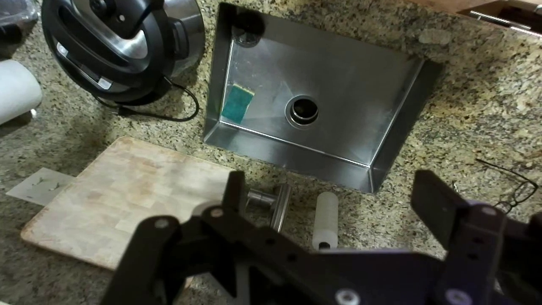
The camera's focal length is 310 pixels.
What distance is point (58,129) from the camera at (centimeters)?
About 97.9 cm
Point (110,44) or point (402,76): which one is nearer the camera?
Point (110,44)
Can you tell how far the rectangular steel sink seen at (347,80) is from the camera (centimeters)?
About 86.5 cm
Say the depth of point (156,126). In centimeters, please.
About 89.9 cm
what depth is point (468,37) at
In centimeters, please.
About 61.8 cm
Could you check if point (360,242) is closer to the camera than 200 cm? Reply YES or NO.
YES
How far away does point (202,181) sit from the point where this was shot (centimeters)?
About 86.4 cm
